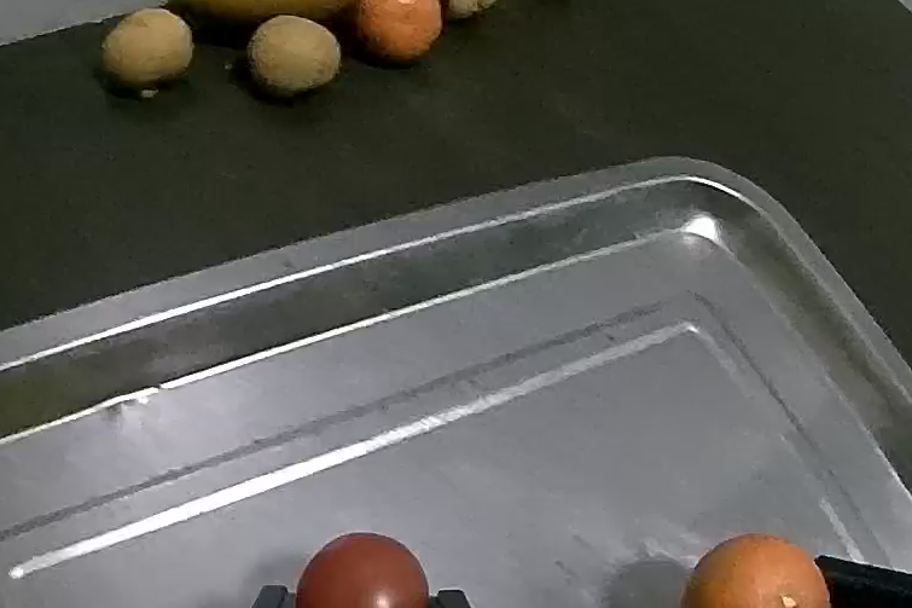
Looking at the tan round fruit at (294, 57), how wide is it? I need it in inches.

About 1.1 inches.

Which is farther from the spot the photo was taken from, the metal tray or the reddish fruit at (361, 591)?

The metal tray.

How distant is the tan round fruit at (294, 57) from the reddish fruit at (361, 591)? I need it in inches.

About 7.0 inches.

